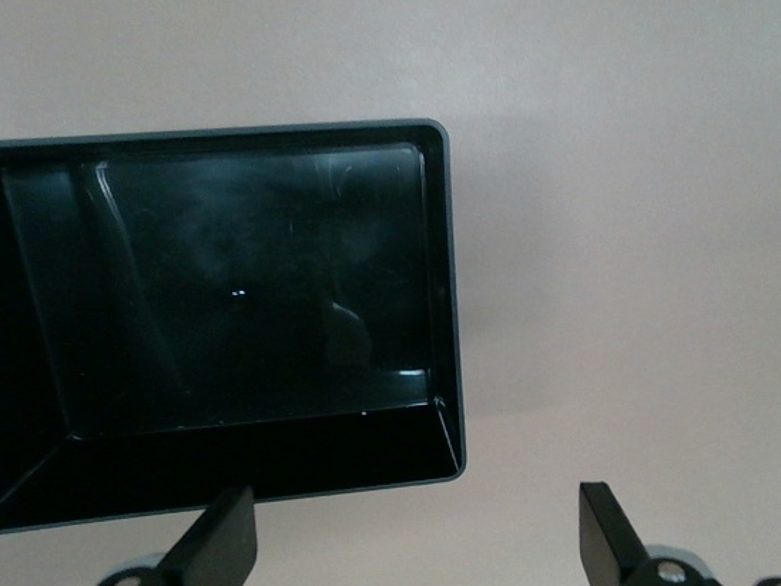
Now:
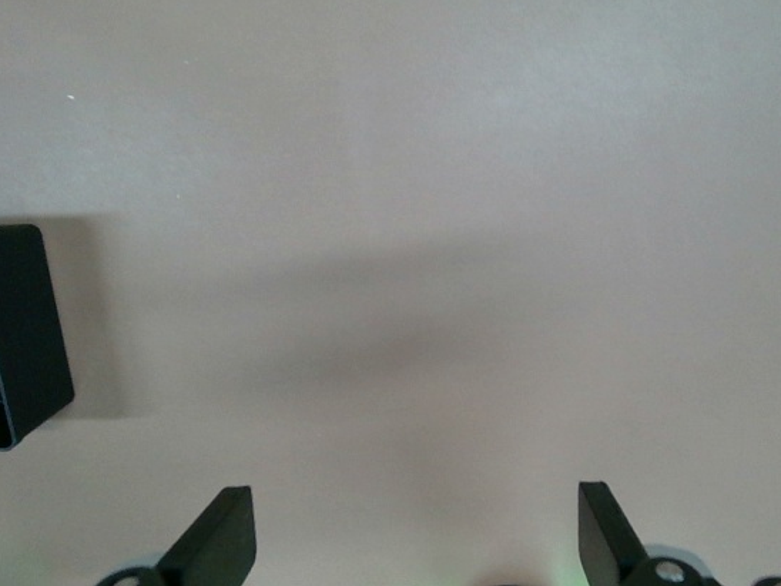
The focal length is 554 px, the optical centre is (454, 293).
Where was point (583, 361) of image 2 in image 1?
[364, 536]
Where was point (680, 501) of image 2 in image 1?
out of view
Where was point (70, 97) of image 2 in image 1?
out of view
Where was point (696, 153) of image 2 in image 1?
[477, 286]
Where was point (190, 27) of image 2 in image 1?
out of view
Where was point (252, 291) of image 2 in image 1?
out of view
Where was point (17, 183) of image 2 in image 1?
out of view
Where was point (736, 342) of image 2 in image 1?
[543, 497]
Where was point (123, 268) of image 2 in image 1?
out of view
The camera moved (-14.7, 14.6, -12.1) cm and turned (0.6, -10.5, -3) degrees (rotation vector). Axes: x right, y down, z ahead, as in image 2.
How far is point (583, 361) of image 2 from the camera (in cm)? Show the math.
In image 1: (364, 536)
Lens distortion: small
With the camera's turn undone = (364, 536) rotated by (-0.6, 10.5, 3) degrees = (454, 537)
Parallax in y = 537 - 361 = 176 px
Pixels from centre = 537 - 293 = 244 px
Depth = (focal length * move down - pixels from centre * move ahead) / parallax = (554 * 14.6 - 244 * (-12.1)) / 176 = (8088.4 - (-2952.4)) / 176 = 11040.8 / 176 = 62.7 cm
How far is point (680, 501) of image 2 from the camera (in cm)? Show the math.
In image 1: out of view, so can't triangulate
Estimated depth ~ 65.7 cm
